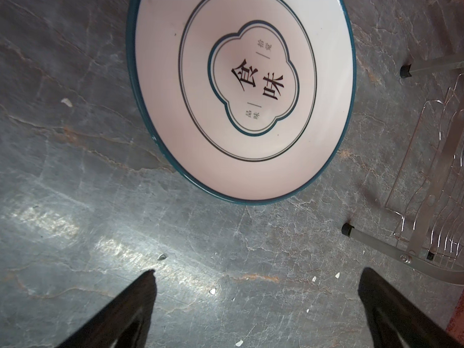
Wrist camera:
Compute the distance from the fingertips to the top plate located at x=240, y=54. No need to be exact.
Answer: Around 0.15 metres.
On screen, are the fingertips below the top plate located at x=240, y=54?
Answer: Yes.
